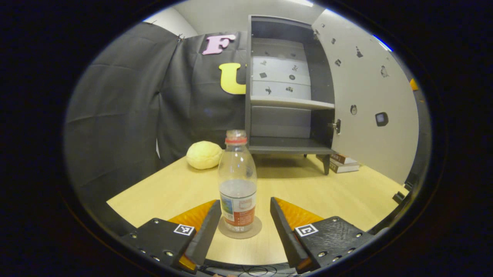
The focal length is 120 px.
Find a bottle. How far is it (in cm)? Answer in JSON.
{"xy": [237, 170], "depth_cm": 16.8}
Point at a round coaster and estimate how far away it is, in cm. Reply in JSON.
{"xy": [254, 231], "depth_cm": 20.9}
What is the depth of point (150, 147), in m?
0.763
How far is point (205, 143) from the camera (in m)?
0.574
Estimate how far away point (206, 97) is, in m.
0.851
